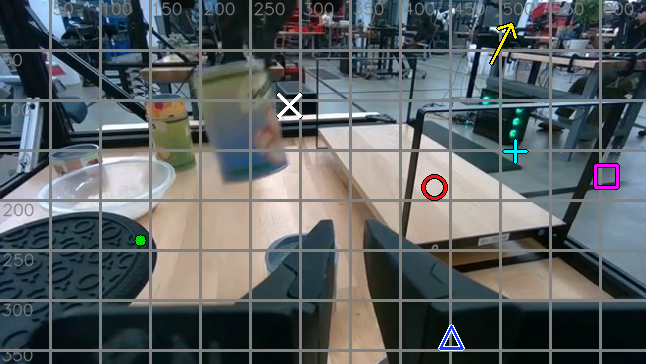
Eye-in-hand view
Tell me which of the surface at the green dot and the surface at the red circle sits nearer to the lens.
surface at the green dot
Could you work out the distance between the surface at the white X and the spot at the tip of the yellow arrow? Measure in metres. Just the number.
2.87
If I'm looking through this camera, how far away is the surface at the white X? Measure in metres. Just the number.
2.18
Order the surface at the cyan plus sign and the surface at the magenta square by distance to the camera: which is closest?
surface at the magenta square
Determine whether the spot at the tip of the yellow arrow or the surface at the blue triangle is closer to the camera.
surface at the blue triangle
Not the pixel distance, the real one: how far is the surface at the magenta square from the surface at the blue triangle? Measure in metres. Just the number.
3.25
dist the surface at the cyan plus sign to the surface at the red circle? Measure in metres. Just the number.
2.88
